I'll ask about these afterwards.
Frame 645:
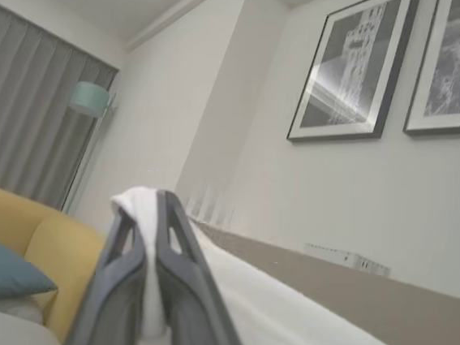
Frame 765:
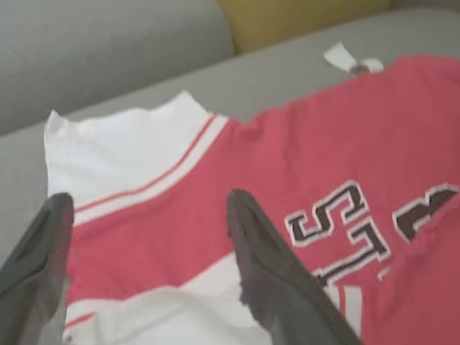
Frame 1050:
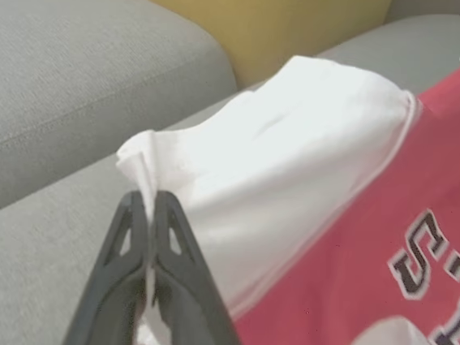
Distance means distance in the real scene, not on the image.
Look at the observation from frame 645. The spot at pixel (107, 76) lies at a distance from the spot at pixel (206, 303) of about 13ft.
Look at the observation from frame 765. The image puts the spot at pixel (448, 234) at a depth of 1ft.
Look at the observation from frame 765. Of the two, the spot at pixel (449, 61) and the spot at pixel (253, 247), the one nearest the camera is the spot at pixel (253, 247).
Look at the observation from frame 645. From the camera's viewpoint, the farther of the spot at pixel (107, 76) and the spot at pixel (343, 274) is the spot at pixel (107, 76).
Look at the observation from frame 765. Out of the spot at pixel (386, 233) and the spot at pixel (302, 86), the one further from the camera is the spot at pixel (302, 86).
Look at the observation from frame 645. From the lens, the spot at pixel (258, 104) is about 7ft away.
